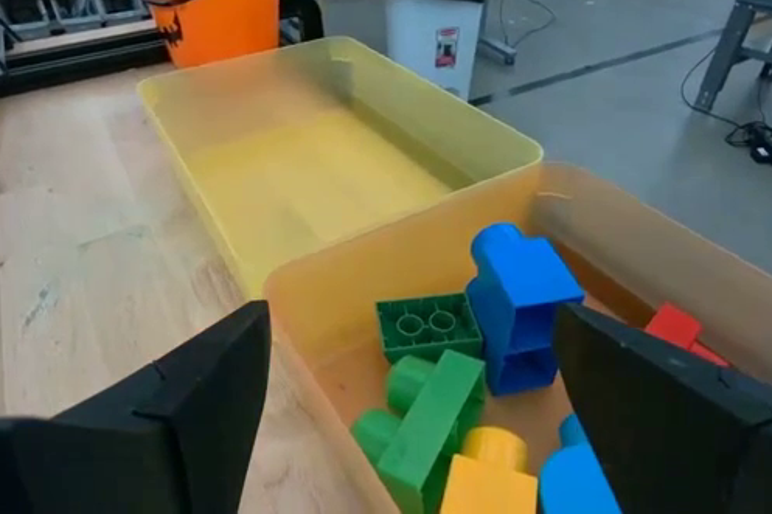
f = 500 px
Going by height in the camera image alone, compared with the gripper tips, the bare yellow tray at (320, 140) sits higher.
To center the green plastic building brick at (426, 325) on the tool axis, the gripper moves 0.7 inches right and 3.1 inches down.
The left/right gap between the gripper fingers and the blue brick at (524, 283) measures 2.2 inches right.
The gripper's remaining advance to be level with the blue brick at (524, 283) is 3.8 inches.
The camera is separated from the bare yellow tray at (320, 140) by 17.1 inches.
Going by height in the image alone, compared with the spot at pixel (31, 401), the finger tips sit higher.
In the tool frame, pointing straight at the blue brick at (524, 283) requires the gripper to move down.
